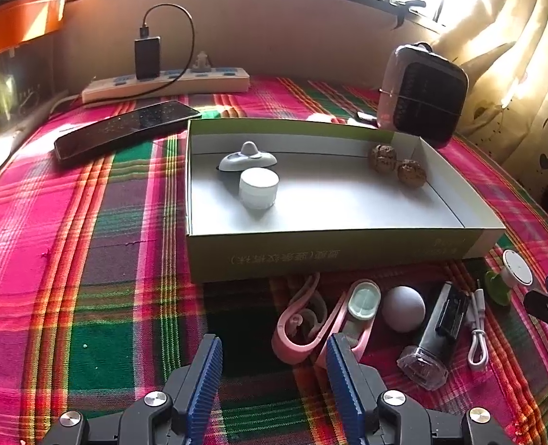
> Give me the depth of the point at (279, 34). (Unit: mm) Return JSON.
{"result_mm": 497}
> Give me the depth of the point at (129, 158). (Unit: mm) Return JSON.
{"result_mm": 244}
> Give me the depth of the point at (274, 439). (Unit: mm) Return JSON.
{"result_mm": 100}
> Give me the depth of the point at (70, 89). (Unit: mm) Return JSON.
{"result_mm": 459}
